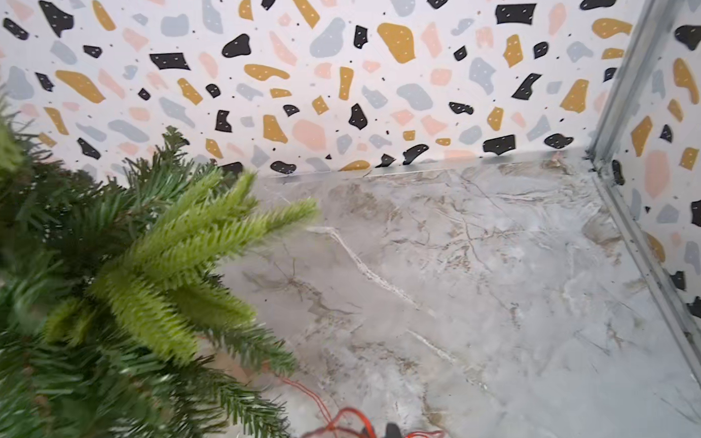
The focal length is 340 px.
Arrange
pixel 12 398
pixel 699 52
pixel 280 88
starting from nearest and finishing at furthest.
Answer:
1. pixel 12 398
2. pixel 699 52
3. pixel 280 88

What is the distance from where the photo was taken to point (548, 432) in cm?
31.0

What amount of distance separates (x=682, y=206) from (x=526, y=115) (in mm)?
251

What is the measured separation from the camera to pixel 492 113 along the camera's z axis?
22.18 inches

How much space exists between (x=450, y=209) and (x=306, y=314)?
262 mm

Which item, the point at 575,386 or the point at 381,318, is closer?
the point at 575,386

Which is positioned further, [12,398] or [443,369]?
[443,369]

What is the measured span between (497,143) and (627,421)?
431 millimetres

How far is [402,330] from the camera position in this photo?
1.350 feet

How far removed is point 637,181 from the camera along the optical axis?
19.55 inches

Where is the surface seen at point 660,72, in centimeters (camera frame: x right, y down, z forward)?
(42.7, -18.7, 44.8)

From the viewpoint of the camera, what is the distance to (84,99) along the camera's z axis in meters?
0.61

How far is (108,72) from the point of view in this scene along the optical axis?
58.1cm

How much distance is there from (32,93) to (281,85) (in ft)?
1.32

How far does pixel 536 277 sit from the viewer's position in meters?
0.42

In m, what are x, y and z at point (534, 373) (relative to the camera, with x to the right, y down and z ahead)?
(0.203, 0.159, 0.347)

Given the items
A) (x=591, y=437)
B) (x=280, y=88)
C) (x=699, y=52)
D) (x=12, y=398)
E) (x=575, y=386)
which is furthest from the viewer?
(x=280, y=88)

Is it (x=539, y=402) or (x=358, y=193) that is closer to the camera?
(x=539, y=402)

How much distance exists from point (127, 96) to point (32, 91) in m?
0.15

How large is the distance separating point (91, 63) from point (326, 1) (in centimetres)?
37.1

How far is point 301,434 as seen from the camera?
358 mm

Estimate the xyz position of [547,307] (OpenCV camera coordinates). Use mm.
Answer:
(243, 102, 392)

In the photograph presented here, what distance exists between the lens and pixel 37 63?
579mm
